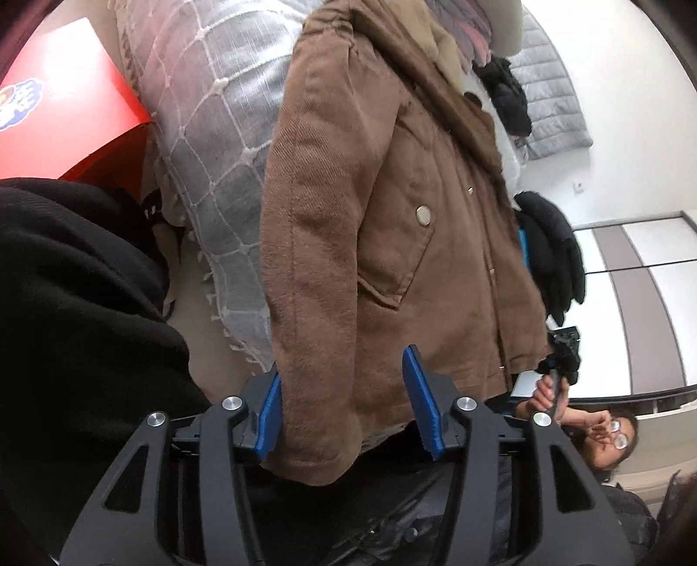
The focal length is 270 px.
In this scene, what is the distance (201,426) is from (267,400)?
25 millimetres

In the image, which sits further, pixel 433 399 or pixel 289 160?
pixel 289 160

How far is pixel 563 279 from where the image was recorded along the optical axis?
645 mm

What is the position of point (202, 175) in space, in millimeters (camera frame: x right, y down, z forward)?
(-121, -93, 188)

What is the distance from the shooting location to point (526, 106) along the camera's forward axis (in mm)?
1042

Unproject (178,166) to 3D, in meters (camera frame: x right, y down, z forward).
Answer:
(-0.158, -0.112, 0.197)

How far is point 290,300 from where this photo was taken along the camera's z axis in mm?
99

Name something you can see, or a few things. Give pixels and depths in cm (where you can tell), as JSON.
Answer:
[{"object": "person", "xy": [610, 440]}, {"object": "red box", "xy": [65, 104]}, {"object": "brown hooded jacket", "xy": [384, 196]}, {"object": "grey checked bedspread", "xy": [209, 126], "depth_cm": 15.6}]

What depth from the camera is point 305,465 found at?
95mm

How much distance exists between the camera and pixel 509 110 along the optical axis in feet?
3.134

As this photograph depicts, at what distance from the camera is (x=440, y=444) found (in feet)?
0.199

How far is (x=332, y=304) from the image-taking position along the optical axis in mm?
109

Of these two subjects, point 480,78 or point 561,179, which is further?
point 561,179

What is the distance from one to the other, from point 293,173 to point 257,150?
0.285ft

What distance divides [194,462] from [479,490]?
77mm

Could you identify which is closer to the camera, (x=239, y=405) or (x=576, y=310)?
(x=239, y=405)

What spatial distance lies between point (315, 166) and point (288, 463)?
127 millimetres

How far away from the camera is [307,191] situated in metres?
0.105
